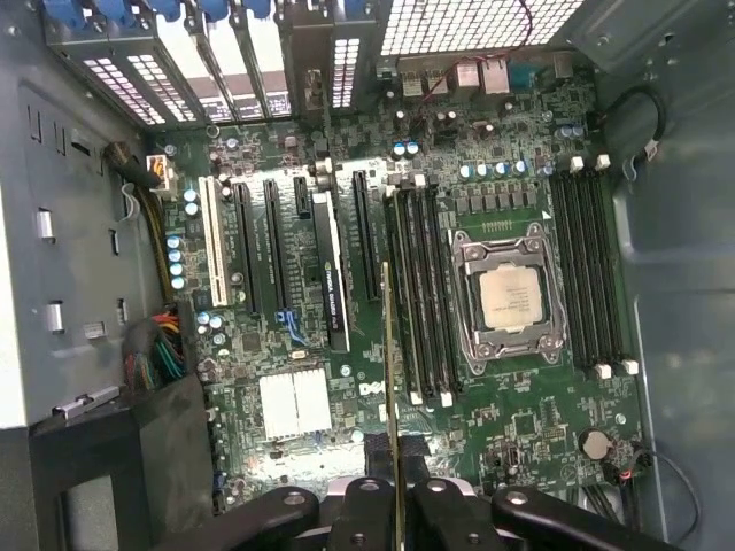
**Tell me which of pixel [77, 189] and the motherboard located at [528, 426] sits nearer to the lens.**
Pixel [77, 189].

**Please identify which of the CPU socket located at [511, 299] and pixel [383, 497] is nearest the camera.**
Pixel [383, 497].

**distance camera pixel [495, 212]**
33 cm.

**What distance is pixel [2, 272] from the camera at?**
16 cm.

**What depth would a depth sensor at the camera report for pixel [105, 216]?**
24 cm.

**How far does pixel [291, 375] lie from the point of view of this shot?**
30 cm.

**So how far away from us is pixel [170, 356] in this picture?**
27 cm.

